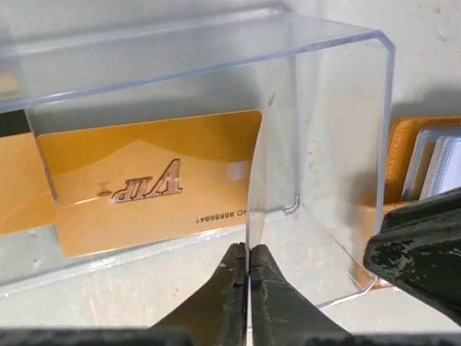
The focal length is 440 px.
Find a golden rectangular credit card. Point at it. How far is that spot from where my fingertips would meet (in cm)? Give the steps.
Where the fingertips would meet: pixel (249, 257), depth ≈ 14.9 cm
Golden rectangular credit card: pixel (149, 179), depth ≈ 17.6 cm
Forward = object depth - fingertip depth = 17.6 - 14.9 = 2.7 cm
Right of the fingertips ≈ -4.0 cm
Down from the fingertips ≈ -2.8 cm
Straight-line distance = √(forward² + right² + down²) = √(2.7² + (-4.0)² + (-2.8)²) = 5.6 cm
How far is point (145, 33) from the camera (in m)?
0.156
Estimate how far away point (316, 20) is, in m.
0.176
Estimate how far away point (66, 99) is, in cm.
15.5
